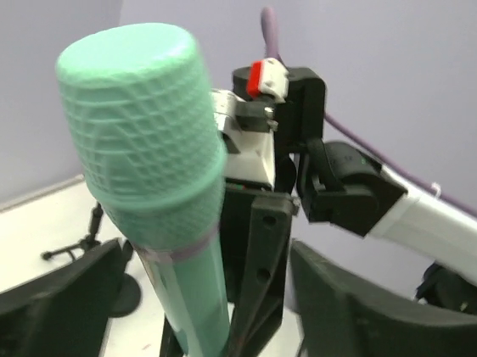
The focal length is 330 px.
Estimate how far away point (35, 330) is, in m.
0.081
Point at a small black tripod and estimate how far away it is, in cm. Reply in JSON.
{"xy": [129, 296], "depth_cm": 66.3}
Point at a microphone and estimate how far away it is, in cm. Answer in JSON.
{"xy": [135, 88], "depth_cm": 7.5}
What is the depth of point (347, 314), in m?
0.084
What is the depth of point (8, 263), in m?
0.638
